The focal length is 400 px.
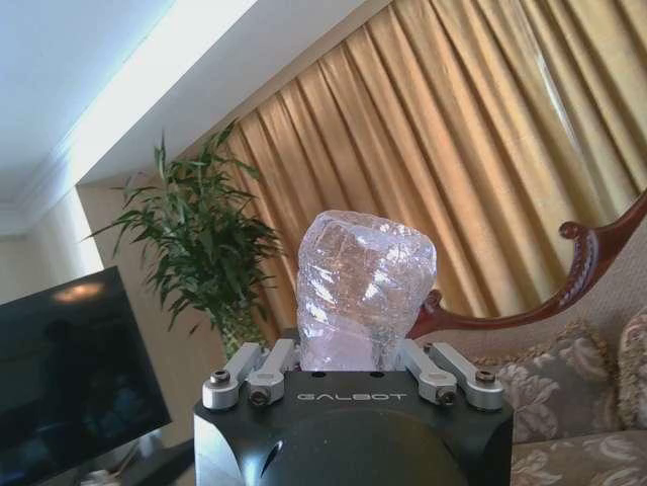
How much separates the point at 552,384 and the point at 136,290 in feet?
7.845

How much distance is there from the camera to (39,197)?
2.730m

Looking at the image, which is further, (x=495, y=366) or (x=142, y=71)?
(x=142, y=71)

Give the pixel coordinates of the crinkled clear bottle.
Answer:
(364, 278)

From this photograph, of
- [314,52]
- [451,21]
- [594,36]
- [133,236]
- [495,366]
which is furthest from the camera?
[133,236]

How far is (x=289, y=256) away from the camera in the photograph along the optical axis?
267.5cm

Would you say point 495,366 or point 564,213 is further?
point 564,213

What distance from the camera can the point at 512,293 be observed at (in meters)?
1.971

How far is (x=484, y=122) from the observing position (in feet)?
6.396

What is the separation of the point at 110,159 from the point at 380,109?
1644 mm

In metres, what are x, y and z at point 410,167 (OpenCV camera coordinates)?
(0.502, -0.429, 2.176)

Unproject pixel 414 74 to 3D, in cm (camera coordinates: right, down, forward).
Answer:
(50.8, -91.2, 210.0)

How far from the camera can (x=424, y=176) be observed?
2.142 m

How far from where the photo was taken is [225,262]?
1.950 metres

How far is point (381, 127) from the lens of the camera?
7.349 ft

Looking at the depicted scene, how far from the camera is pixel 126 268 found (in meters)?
2.610

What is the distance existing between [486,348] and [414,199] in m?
0.981

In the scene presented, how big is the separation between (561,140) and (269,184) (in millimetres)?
1704
